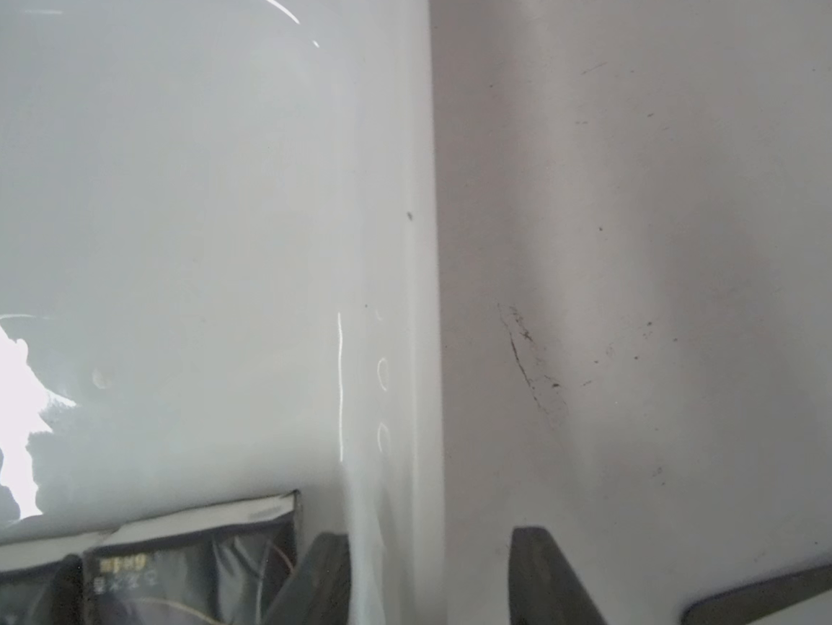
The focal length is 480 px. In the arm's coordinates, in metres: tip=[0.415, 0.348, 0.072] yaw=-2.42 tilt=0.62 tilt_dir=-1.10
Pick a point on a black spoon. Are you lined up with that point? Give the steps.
Black spoon: pixel (737, 607)
Where the gripper would land if it went straight down: (410, 543)
Offset right in the image: about 0.124 m
Offset up in the image: about -0.045 m
Image right, in the arm's axes = (cos(yaw), sin(yaw)) = (cos(-2.42), sin(-2.42)) = (-0.751, -0.661)
Image up, in the arm's axes = (-sin(yaw), cos(yaw)) = (0.661, -0.751)
Move = offset right * image right + offset up * image up = 0.124 * (-0.751, -0.661) + (-0.045) * (0.661, -0.751) = (-0.123, -0.048) m
Goal = tip + move = (0.415, 0.348) + (-0.123, -0.048) = (0.292, 0.300) m
Length of the move = sqrt((-0.123)^2 + (-0.048)^2) = 0.132 m
Lined up (within 0.02 m)? 0.132 >= 0.02, so no
